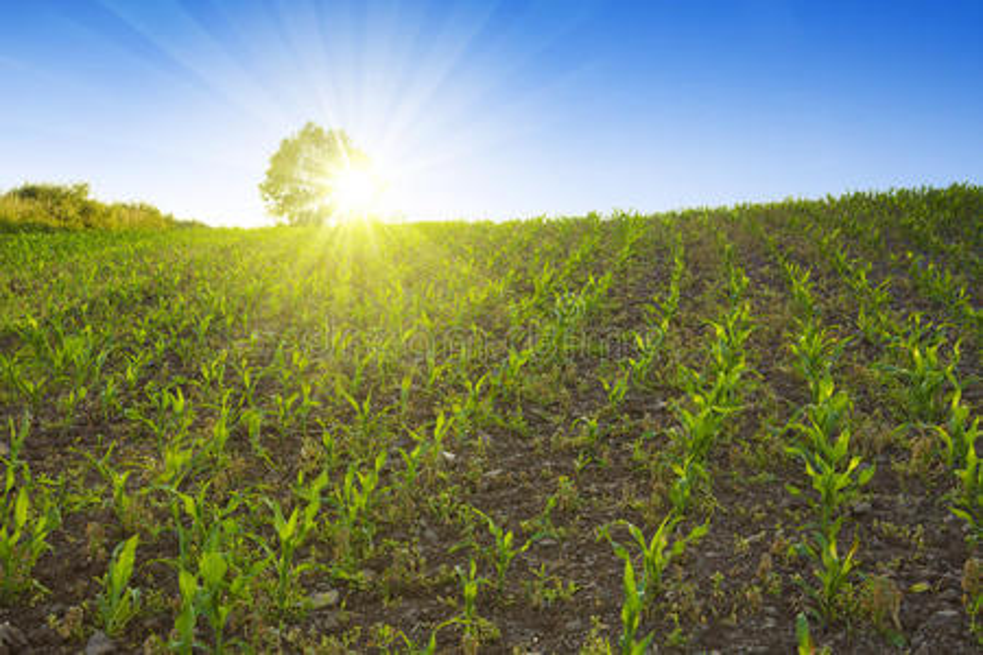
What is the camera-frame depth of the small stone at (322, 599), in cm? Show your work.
Edge pixels: (309, 602), (340, 596)
True span across the view ~ 17.6 cm
Apparent span = sqrt((340 - 309)**2 + (602 - 596)**2) = 32 px
Focal length ~ 580 px
Depth = focal length * true span / apparent span = 580 * 17.6 / 32 = 319.0 cm
